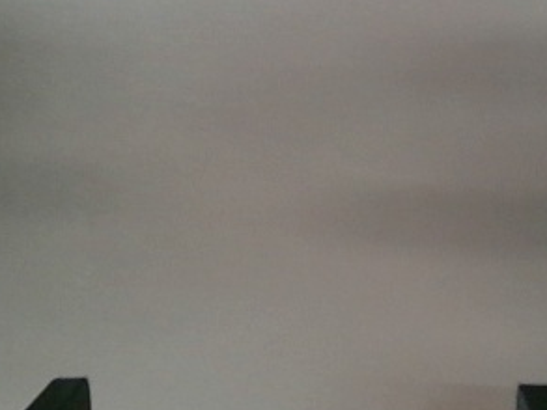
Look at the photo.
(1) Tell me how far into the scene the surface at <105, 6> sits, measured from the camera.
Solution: About 15.5 inches from the camera.
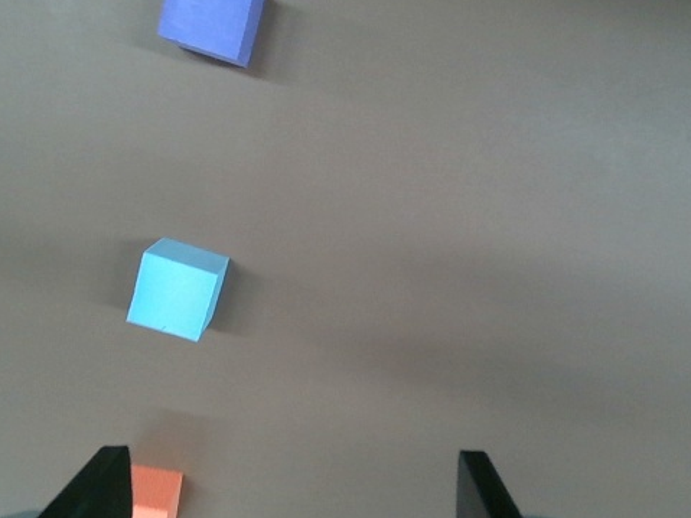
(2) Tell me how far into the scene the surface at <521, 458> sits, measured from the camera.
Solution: About 22.3 inches from the camera.
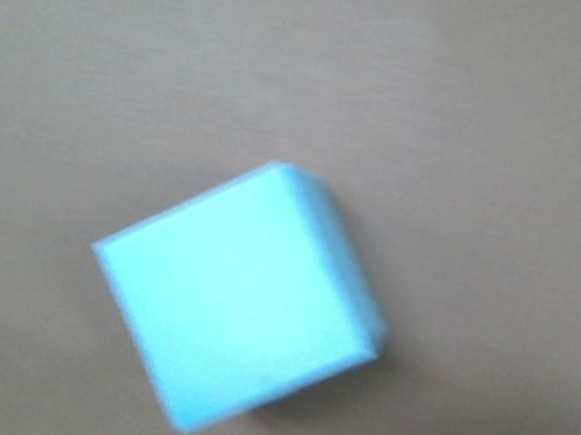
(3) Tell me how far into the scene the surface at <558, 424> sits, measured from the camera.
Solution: About 10.2 inches from the camera.
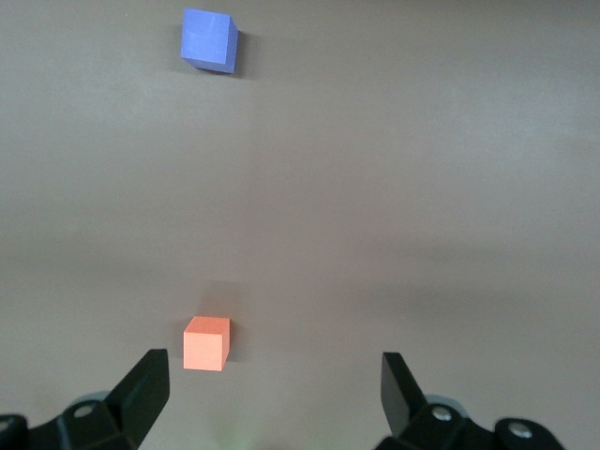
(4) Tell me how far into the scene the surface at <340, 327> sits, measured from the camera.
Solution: About 24.3 inches from the camera.
